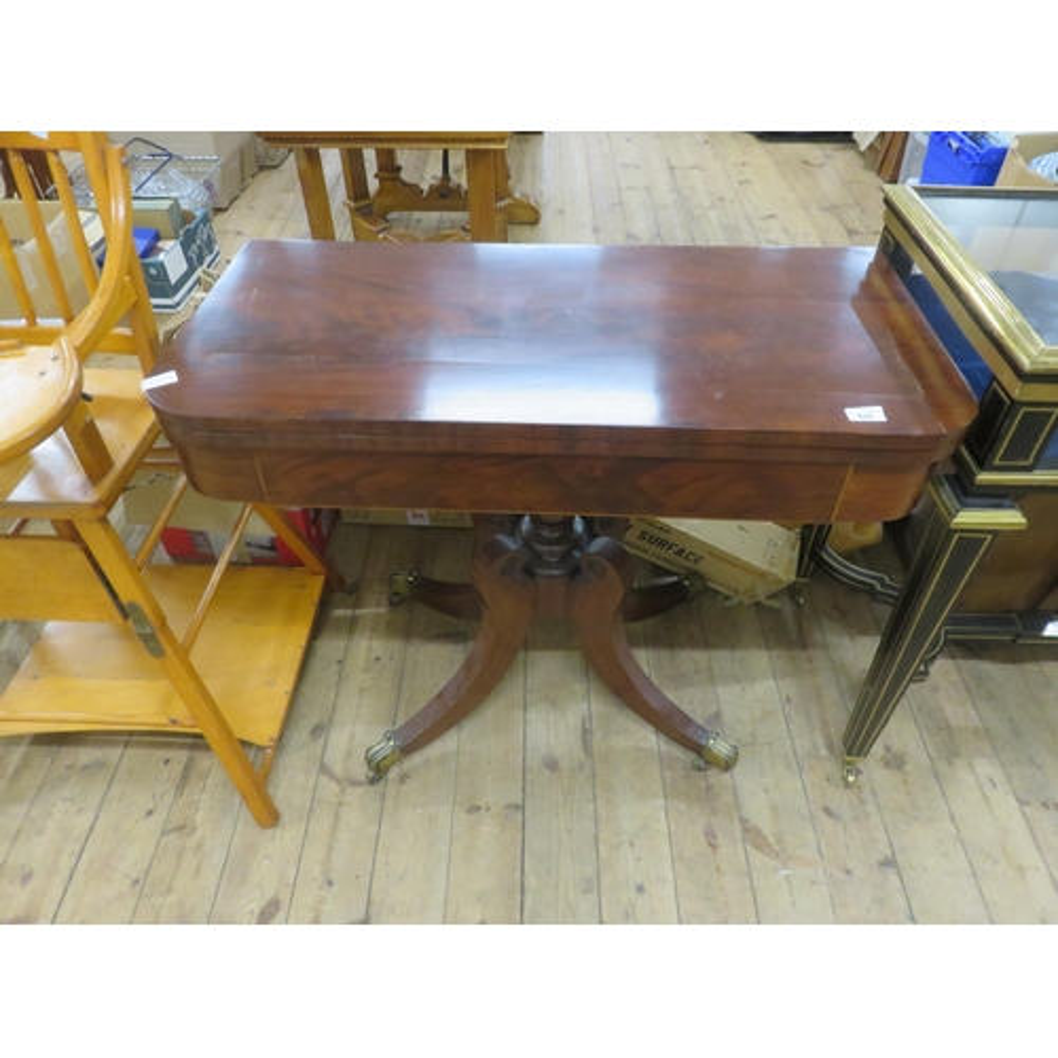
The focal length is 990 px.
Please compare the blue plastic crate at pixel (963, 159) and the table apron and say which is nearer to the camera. the table apron
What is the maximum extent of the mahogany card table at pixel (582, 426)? 0.89 m
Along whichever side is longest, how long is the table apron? 0.81 m
